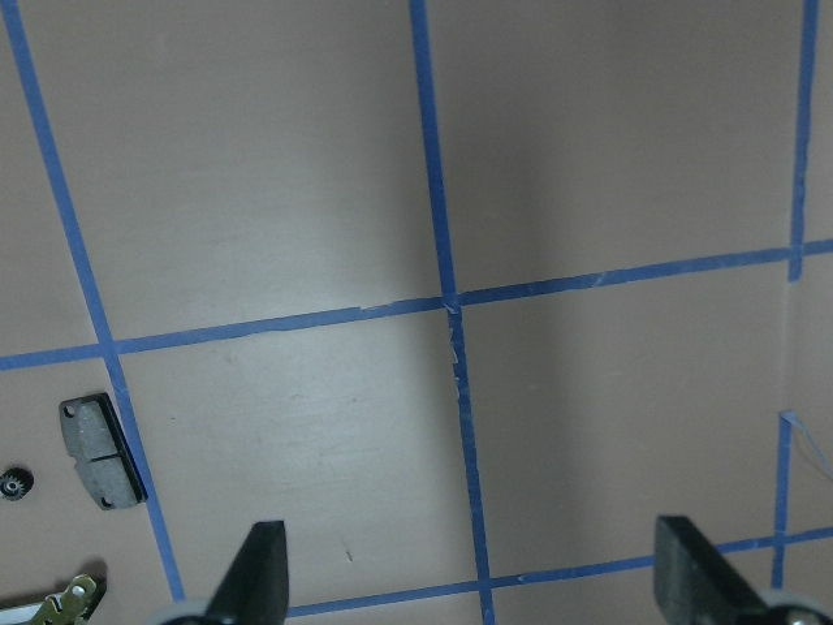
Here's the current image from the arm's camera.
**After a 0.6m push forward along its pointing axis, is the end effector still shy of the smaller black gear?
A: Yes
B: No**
B

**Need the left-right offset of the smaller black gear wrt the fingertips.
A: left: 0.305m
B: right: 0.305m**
A

